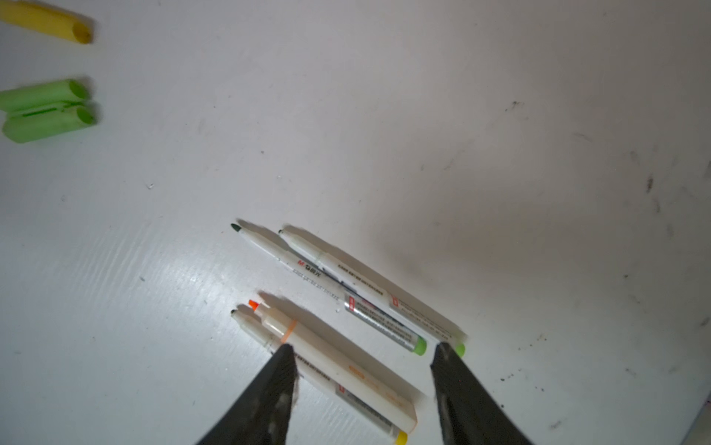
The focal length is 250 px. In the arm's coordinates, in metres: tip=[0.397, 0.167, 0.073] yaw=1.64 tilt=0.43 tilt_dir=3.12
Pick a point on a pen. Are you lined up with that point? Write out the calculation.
Pen: at (401, 334)
Going straight down, the gripper lands at: (357, 300)
Error right in the picture ≈ 0.027 m
Error up in the picture ≈ -0.021 m
Picture right, in the arm's axes = (cos(yaw), sin(yaw)) = (cos(1.64), sin(1.64)) = (-0.069, 0.998)
Picture up, in the arm's axes = (-sin(yaw), cos(yaw)) = (-0.998, -0.069)
Move = error right × picture right + error up × picture up = 0.027 × (-0.069, 0.998) + (-0.021) × (-0.998, -0.069) = (0.019, 0.028) m
Goal = tip + move = (0.397, 0.167) + (0.019, 0.028) = (0.416, 0.195) m
Length of the move = √(0.019² + 0.028²) = 0.034 m
Lined up (within 0.02 m)? 0.034 ≥ 0.02, so no
